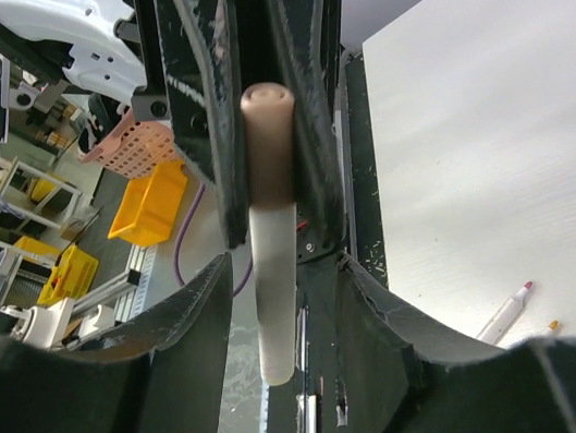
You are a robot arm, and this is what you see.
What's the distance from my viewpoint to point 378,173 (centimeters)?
52.2 cm

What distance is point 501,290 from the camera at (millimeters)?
356 mm

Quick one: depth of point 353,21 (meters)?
0.699 m

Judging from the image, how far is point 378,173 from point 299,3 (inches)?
17.1 in

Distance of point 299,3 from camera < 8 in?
Yes

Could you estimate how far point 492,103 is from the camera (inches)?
17.6 in

